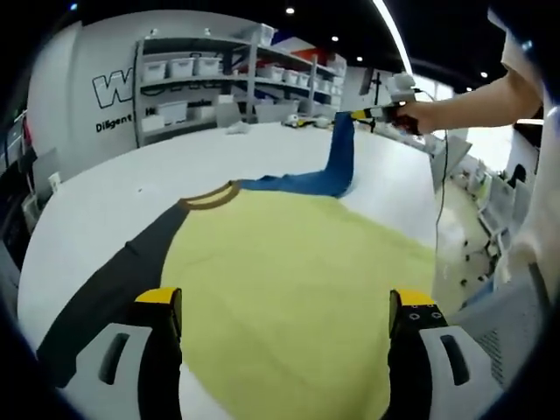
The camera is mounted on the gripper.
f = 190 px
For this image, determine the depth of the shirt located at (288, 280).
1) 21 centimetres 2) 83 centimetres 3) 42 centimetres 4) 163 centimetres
1) 21 centimetres
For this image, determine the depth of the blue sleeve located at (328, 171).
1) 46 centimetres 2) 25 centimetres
1) 46 centimetres
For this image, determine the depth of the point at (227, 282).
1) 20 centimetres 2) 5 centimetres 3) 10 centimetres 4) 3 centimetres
1) 20 centimetres
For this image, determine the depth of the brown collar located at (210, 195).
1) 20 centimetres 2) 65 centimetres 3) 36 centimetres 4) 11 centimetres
3) 36 centimetres
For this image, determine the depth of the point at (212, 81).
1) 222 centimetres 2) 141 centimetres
1) 222 centimetres
